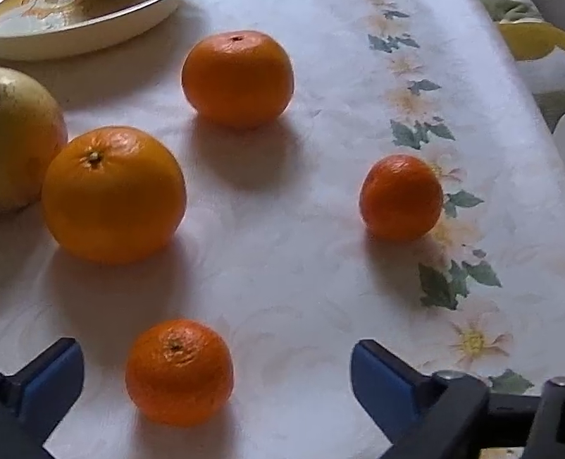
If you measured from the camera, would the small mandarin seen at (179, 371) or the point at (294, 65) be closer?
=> small mandarin seen at (179, 371)
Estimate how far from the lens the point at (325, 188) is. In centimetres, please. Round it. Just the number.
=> 24
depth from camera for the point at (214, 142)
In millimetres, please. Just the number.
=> 257
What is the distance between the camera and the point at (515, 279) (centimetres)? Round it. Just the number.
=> 21
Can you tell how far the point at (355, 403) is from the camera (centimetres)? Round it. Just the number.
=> 17
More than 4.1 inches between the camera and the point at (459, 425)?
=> No.
